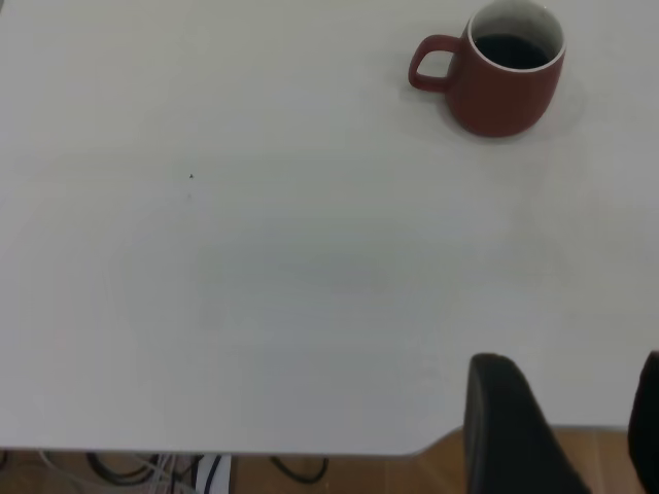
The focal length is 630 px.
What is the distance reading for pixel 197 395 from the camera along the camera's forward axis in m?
0.472

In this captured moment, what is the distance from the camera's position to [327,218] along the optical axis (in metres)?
0.532

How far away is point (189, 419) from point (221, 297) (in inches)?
3.78

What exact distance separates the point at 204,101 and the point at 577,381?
1.305ft

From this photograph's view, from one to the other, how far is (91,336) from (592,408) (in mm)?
381

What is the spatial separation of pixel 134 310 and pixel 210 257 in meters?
0.072

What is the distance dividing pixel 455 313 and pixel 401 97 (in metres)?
0.213

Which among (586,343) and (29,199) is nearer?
(586,343)

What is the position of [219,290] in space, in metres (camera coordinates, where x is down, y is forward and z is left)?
(0.029, 0.506, 0.094)

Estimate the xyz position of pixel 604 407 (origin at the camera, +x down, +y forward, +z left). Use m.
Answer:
(0.112, 0.465, -0.196)

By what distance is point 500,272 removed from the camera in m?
0.510

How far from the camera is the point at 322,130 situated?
569 millimetres

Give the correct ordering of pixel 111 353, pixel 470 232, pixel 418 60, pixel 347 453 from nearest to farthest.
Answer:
pixel 347 453, pixel 111 353, pixel 470 232, pixel 418 60

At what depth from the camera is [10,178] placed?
552 mm

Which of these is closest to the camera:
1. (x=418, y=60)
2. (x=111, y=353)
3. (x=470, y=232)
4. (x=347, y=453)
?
(x=347, y=453)

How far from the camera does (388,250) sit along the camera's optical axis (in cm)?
51.9

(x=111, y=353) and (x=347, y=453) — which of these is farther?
(x=111, y=353)

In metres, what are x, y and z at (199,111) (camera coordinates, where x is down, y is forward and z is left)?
(-0.131, 0.579, 0.126)

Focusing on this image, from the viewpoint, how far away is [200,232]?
0.528 meters

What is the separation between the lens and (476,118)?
548 mm

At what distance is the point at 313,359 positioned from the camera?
482mm

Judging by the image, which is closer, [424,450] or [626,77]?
[424,450]

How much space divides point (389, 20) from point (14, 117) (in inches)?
14.27
